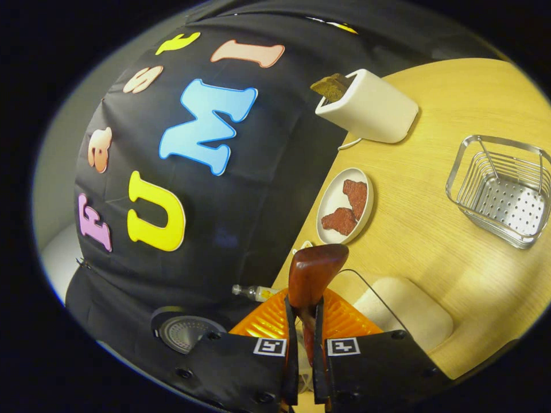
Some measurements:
Question: How far is the spot at pixel column 392, row 296 from me, looking through this camera in meters?
Answer: It's about 0.201 m away.

Question: How far is the spot at pixel column 366, row 100 from me, looking through this camera in meters?
Answer: It's about 0.243 m away.

Question: How far is the spot at pixel column 373, row 137 from me, looking through this camera in meters?
Answer: It's about 0.334 m away.

